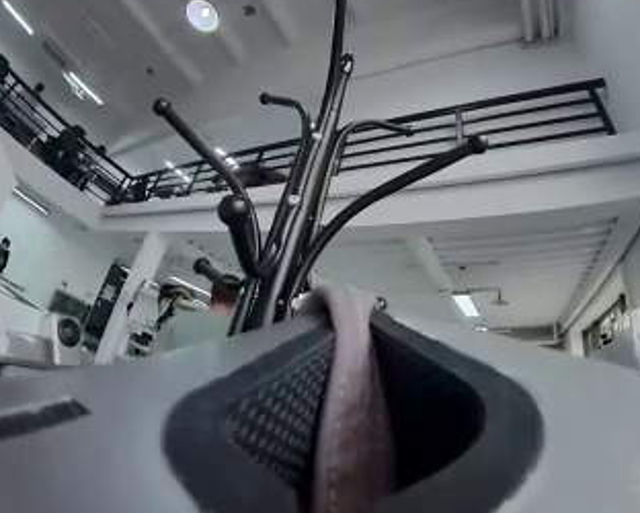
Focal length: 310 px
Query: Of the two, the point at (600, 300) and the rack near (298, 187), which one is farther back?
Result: The point at (600, 300).
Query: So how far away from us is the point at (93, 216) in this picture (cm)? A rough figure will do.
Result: 553 cm.
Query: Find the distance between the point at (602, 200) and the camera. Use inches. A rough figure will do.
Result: 58 in.
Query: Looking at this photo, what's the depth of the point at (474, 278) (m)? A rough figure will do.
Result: 3.68 m.
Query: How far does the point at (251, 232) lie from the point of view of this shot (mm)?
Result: 232 mm.
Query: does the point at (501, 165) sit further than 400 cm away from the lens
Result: No.
